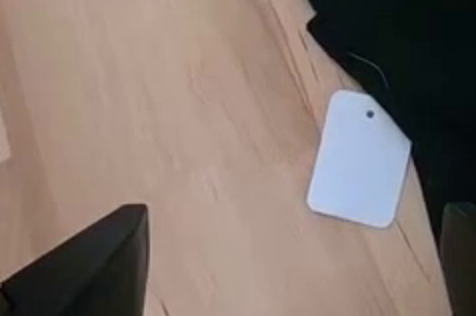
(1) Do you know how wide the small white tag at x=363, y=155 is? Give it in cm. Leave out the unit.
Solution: 3
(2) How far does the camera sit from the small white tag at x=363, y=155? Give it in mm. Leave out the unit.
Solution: 264
